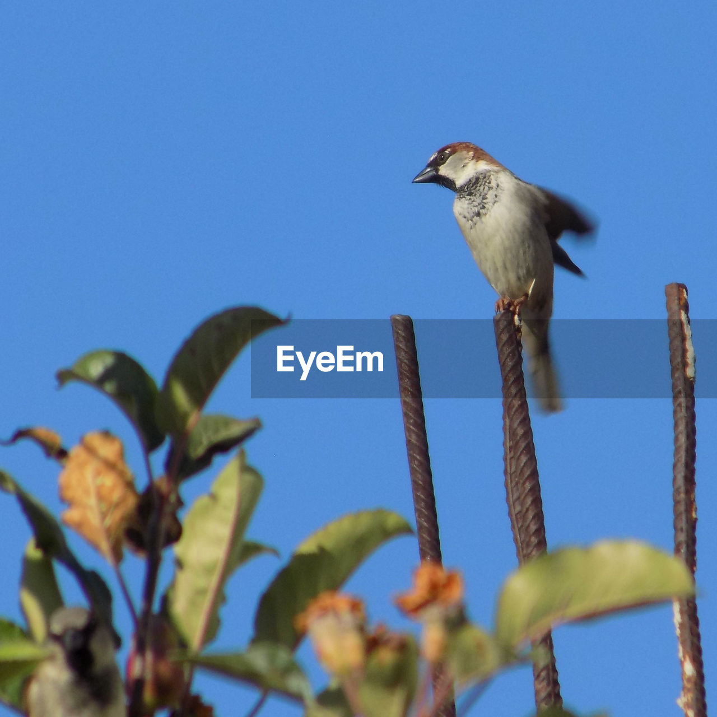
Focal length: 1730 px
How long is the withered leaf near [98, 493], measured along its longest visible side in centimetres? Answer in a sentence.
Measured along its longest side, the withered leaf near [98, 493] is about 5.2 cm.

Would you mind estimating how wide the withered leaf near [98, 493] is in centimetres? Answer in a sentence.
The width across the withered leaf near [98, 493] works out to 3.1 cm.

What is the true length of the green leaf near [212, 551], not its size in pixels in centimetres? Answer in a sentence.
The object referred to as the green leaf near [212, 551] is roughly 8.2 cm long.

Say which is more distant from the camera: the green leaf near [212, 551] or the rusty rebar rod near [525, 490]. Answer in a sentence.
In this photo, of the green leaf near [212, 551] and the rusty rebar rod near [525, 490], the more distant one is the rusty rebar rod.

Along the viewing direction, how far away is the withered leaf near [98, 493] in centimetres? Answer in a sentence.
Along the camera's viewing axis, the withered leaf near [98, 493] is 70.8 cm out.

